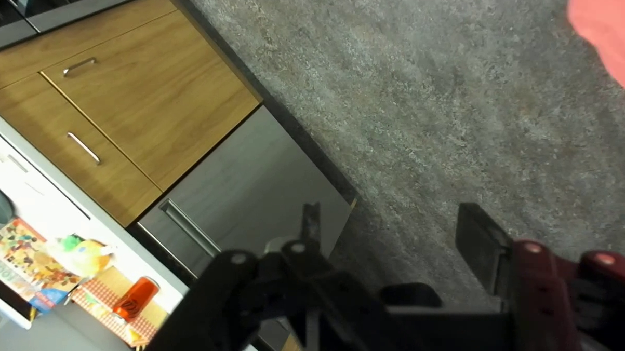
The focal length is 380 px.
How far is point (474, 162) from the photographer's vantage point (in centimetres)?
148.9

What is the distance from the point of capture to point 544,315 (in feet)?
0.28

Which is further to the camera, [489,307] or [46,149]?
[489,307]

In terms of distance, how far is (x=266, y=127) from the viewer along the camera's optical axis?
1.58m

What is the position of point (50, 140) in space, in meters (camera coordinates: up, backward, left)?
(0.092, -1.024, 0.701)

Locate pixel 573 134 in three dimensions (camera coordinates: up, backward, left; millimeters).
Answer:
(138, -1272, -875)

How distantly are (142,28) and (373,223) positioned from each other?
4.389ft

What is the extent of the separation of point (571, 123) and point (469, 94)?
0.33 m

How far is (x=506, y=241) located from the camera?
12.9 cm

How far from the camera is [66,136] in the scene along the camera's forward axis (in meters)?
1.05

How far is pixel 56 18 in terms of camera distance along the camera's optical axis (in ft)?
3.75

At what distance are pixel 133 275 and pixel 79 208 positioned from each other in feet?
0.88

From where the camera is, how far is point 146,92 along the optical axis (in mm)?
1271

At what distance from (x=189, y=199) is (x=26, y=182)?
433mm

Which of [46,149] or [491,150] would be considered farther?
[491,150]

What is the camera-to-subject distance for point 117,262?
1156 mm

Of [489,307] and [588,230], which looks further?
[489,307]
